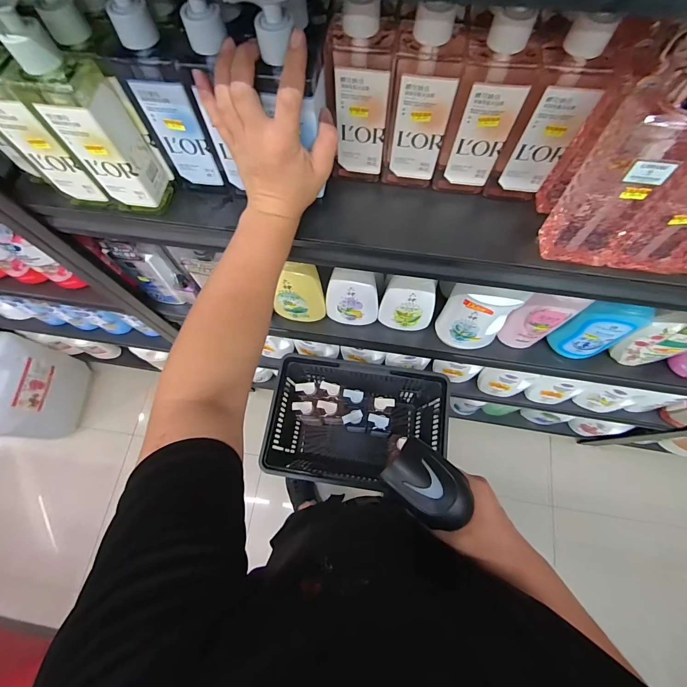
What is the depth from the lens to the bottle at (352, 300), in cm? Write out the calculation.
Edge pixels: (352, 269), (352, 325)
Real span across the line of sight: about 11.2 cm
Span in pixels = 325 - 269 = 56 px
Focal length: about 350 px
Distance from the camera = focal length * real span / span in pixels = 350 * 11.2 / 56 = 70.0 cm
